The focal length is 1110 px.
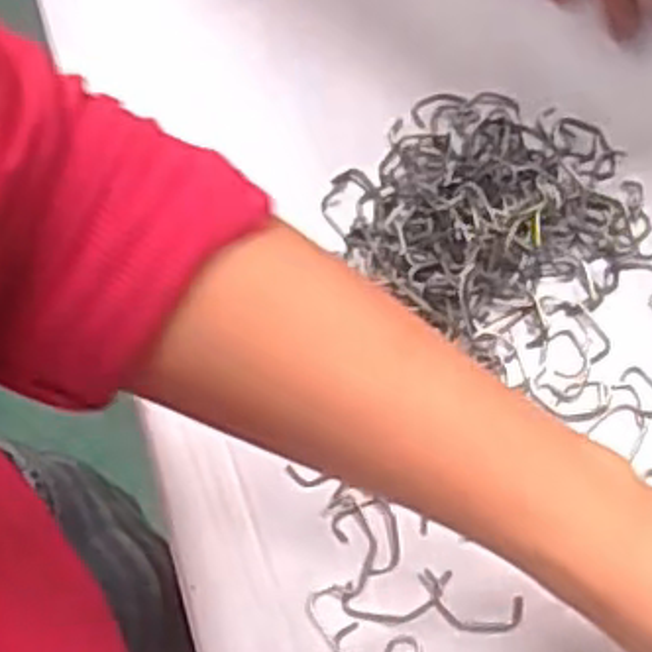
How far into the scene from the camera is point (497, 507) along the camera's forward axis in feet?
1.040

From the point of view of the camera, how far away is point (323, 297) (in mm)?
315

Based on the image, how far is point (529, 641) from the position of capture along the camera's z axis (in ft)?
1.425

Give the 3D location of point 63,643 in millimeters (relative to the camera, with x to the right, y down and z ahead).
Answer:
(-89, 109, 397)

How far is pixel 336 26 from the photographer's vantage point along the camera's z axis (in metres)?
0.544

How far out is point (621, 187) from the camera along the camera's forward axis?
19.24 inches

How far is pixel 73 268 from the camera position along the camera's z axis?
298mm

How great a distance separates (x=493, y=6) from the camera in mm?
514

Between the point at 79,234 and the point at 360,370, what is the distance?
8.2 centimetres

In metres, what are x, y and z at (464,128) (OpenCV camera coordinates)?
(0.064, -0.091, 0.510)

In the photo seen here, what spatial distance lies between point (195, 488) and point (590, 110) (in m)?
0.244

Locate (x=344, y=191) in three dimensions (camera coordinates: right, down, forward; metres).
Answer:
(0.009, -0.061, 0.507)

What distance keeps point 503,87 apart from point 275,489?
8.27 inches

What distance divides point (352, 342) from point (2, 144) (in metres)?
0.104

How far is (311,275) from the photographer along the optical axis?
317 millimetres

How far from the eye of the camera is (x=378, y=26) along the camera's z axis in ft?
1.757
